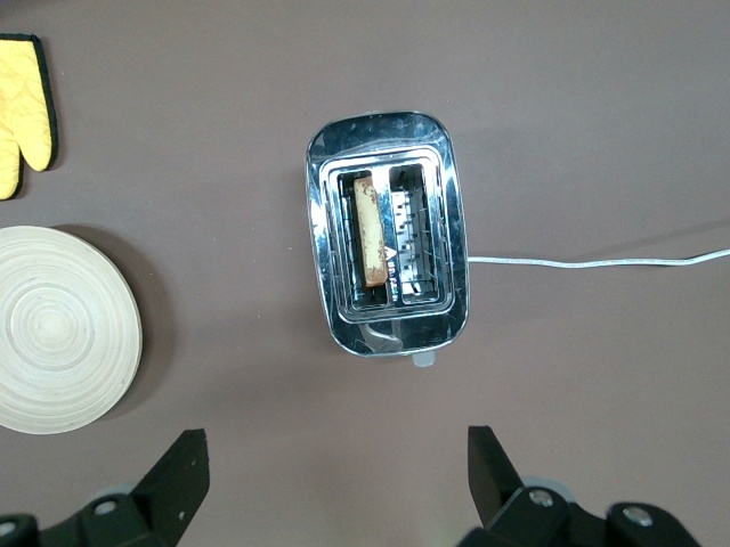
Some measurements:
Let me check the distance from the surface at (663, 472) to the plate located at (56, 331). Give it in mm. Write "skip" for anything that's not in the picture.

925 millimetres

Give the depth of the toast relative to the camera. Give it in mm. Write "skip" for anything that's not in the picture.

451 millimetres

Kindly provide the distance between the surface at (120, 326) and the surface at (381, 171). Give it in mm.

440 millimetres

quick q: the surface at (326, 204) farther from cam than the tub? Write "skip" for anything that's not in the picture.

skip

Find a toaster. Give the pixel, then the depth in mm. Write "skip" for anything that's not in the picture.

(444, 239), 454 millimetres

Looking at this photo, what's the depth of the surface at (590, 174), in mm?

609 millimetres

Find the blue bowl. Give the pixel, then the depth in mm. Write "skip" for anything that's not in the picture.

skip

